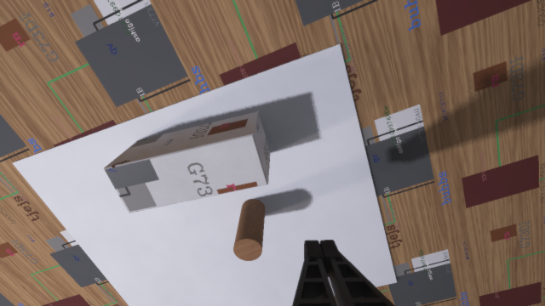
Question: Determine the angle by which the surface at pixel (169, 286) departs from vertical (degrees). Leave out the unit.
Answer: 90

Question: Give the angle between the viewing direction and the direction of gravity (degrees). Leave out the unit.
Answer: 25

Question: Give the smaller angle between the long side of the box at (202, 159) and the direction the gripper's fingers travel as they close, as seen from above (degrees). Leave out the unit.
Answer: 14

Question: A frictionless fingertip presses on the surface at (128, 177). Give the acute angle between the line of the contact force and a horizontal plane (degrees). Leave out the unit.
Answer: 90

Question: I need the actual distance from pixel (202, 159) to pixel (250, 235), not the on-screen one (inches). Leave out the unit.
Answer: 3

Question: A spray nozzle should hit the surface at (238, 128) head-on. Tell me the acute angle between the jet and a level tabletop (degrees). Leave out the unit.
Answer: 0

